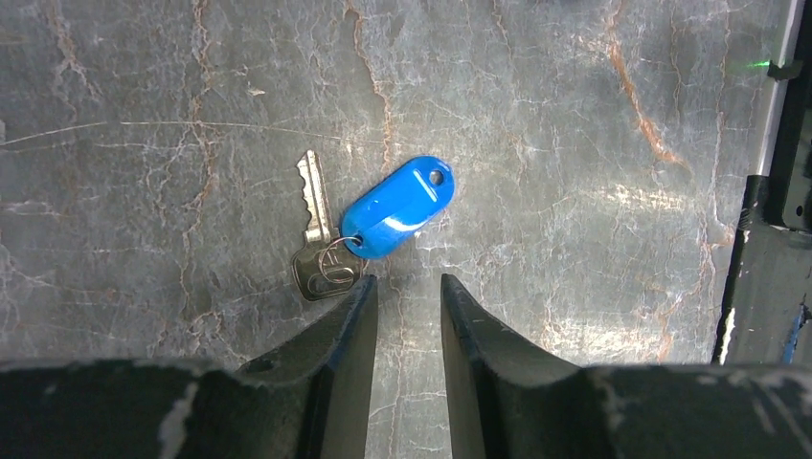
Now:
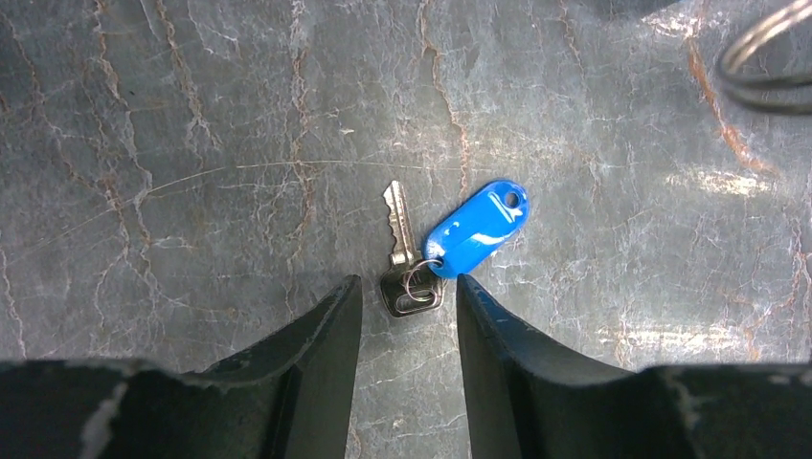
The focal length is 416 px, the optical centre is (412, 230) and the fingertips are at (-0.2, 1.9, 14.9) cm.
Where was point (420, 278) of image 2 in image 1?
[337, 258]
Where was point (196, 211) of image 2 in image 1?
[67, 172]
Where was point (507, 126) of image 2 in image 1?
[432, 101]
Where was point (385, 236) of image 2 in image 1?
[299, 211]
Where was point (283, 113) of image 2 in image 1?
[181, 65]
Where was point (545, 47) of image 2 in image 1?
[472, 22]
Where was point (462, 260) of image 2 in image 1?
[383, 239]
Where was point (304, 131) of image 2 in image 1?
[206, 88]
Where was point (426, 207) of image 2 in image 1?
[345, 182]
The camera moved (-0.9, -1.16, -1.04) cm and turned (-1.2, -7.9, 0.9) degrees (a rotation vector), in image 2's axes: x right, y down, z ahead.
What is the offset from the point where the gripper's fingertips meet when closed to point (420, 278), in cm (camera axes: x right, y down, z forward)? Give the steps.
In image 1: (337, 258)
Lens distortion: small
Without the rotation = (337, 258) rotated by (1.2, 7.9, -0.9) degrees = (396, 250)
Shift in y = 250 - 278 = -28 px
Pixels from centre = 250 - 230 = 20 px
Depth = (focal length · move down - pixels from centre · move ahead) / shift = (416 · (-1.16) - 20 · (-1.04)) / (-28) = (-482.56 - (-20.8)) / (-28) = -461.76 / (-28) = 16.5 cm
Right of the camera = (x - centre x) · depth / focal length = (420 - 412) · 16.5 / 416 = 0.3 cm
Down from the camera = (y - centre y) · depth / focal length = (278 - 230) · 16.5 / 416 = 1.9 cm
Offset = (right, down, depth) - fingertips = (0.3, 1.9, 16.5) - (-0.2, 1.9, 14.9) = (0.5, 0.0, 1.6) cm
Is that point where the fingertips would close? maybe
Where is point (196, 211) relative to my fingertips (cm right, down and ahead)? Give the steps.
In image 1: (67, 172)
Lens distortion: small
Without the rotation = (67, 172) rotated by (1.2, 7.9, -0.9) degrees = (153, 174)
Shift in x = 153 - 196 = -43 px
Pixels from centre = 153 - 412 = -259 px
Depth = (focal length · move right - pixels from centre · move ahead) / shift = (416 · (-0.9) - (-259) · (-1.04)) / (-43) = (-374.4 - 269.36) / (-43) = -643.76 / (-43) = 15.0 cm
Right of the camera = (x - centre x) · depth / focal length = (196 - 412) · 15.0 / 416 = -7.8 cm
Down from the camera = (y - centre y) · depth / focal length = (211 - 230) · 15.0 / 416 = -0.7 cm
Offset = (right, down, depth) - fingertips = (-7.8, -0.7, 15.0) - (-0.2, 1.9, 14.9) = (-7.6, -2.6, 0.1) cm
Is that point where the fingertips would close? no
